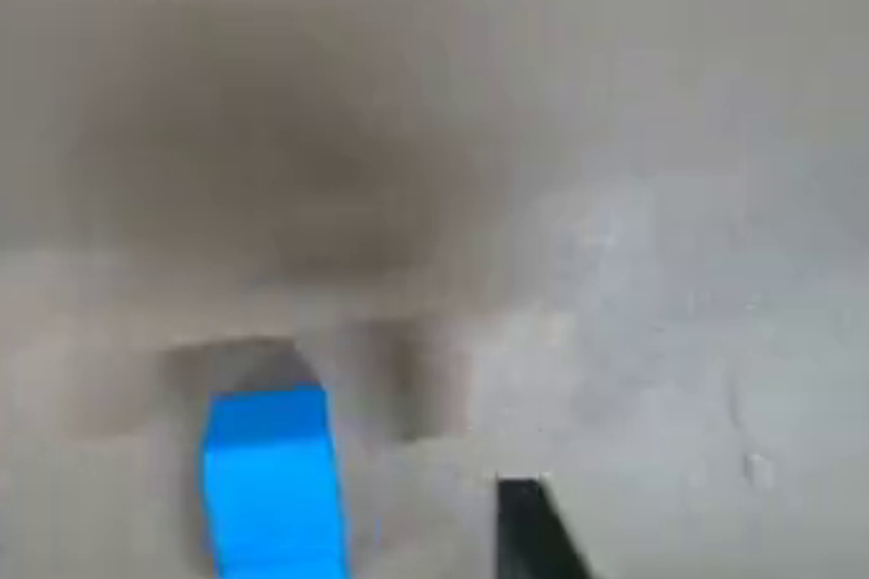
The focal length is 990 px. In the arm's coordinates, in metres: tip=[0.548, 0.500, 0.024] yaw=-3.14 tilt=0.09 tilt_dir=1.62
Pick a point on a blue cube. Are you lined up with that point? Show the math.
Blue cube: pixel (275, 542)
Spot straight below the gripper: (244, 495)
Error right in the image ≈ 0.006 m
Error up in the image ≈ 0.000 m
Image right, in the arm's axes = (cos(yaw), sin(yaw)) = (cos(-3.14), sin(-3.14)) = (-1.000, -0.002)
Image up, in the arm's axes = (-sin(yaw), cos(yaw)) = (0.002, -1.000)
Move = error right · image right + error up · image up = 0.006 · (-1.000, -0.002) + 0.000 · (0.002, -1.000) = (-0.006, 0.000) m
Target = tip + move = (0.548, 0.500) + (-0.006, 0.000) = (0.542, 0.500) m
Length of the move = √((-0.006)² + 0.000²) = 0.006 m
Lined up (within 0.02 m)? 0.006 < 0.02, so yes
